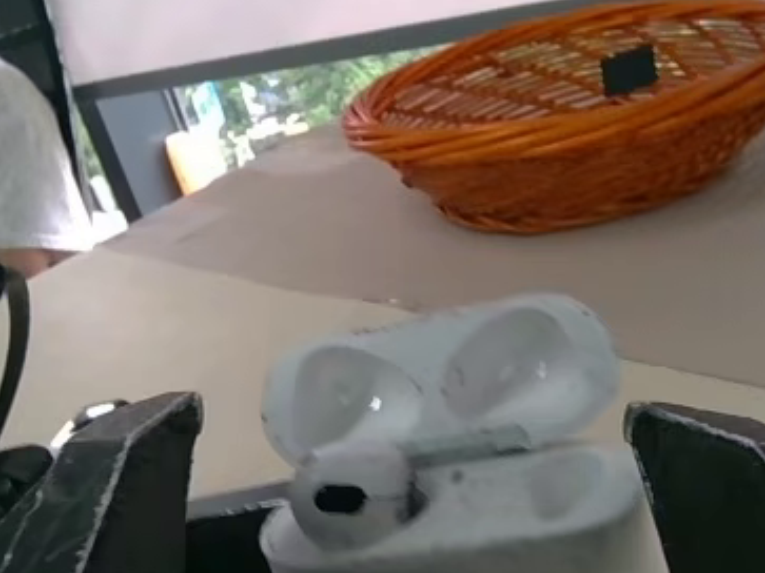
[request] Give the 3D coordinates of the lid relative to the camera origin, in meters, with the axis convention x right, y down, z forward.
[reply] (0.021, 0.005, 0.113)
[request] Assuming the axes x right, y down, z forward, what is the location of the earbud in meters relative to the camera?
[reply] (-0.001, 0.020, 0.105)
